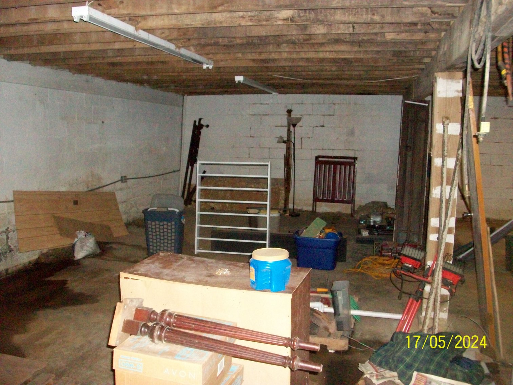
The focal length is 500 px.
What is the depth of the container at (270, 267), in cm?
197.2
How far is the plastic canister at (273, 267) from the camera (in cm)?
197.2
